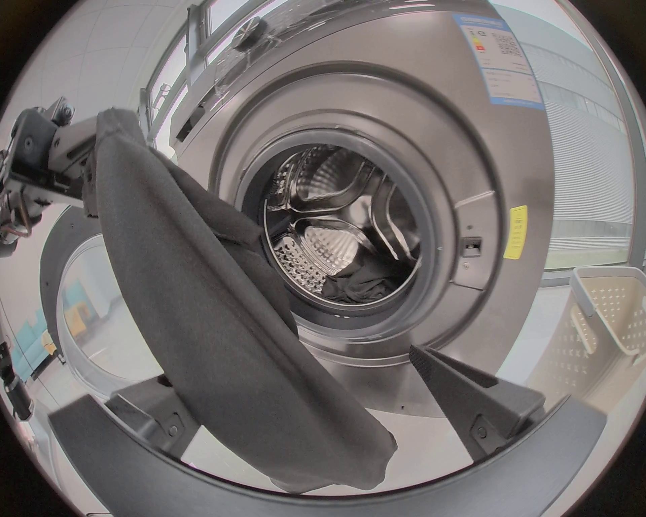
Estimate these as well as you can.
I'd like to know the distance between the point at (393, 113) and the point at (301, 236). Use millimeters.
502mm

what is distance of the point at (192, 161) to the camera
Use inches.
10.4in

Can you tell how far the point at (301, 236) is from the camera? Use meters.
0.607m

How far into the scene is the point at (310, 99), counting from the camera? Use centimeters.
15.3cm

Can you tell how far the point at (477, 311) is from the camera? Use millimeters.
162mm

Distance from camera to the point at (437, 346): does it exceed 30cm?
nope

